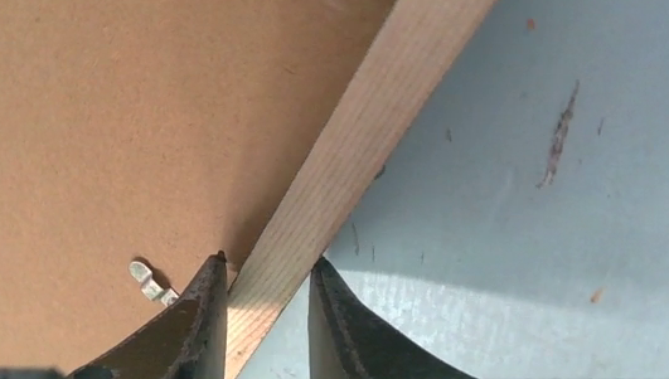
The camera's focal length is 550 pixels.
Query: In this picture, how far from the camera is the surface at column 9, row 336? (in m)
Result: Roughly 0.210 m
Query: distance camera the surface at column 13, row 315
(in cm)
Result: Roughly 20.2 cm
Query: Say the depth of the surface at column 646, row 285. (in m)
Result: Roughly 0.130 m
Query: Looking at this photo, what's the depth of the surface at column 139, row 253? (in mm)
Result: Roughly 167 mm
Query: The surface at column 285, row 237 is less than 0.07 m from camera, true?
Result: Nope
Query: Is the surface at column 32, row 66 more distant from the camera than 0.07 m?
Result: Yep
